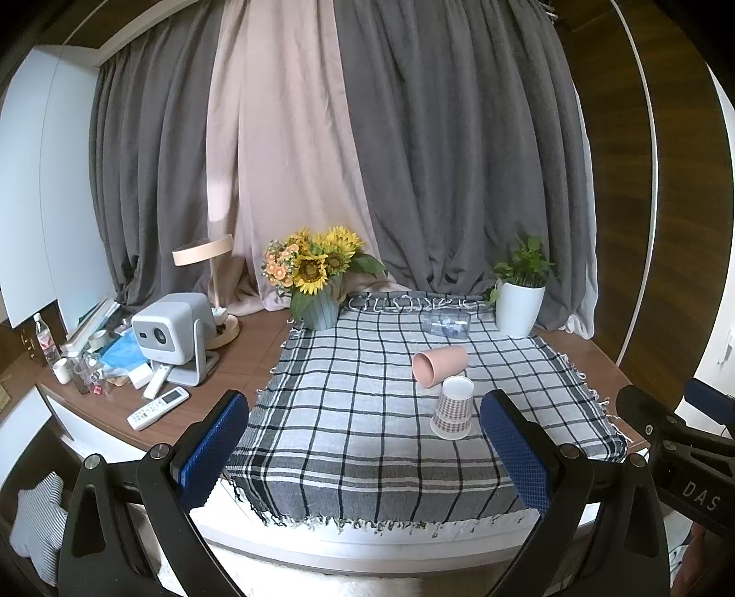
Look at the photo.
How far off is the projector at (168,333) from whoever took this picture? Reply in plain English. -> 46.6 cm, roughly.
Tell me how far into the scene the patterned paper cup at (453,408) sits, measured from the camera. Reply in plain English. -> The depth is 39.6 cm.
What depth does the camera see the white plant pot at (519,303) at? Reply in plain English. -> The depth is 64.1 cm.
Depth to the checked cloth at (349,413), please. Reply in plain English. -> It's roughly 48.2 cm from the lens.
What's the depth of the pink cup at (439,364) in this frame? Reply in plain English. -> Depth: 51.8 cm.
